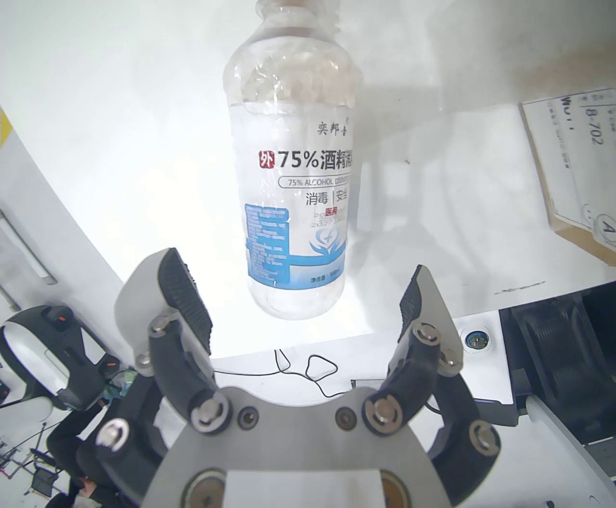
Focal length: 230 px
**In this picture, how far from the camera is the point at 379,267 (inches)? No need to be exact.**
7 inches.

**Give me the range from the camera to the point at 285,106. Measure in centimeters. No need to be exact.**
9 centimeters.

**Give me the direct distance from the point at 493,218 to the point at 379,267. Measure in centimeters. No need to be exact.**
8 centimeters.

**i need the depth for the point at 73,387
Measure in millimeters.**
1193 millimeters.

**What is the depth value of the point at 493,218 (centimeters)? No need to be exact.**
15 centimeters.

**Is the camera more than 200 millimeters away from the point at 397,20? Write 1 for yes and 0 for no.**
0

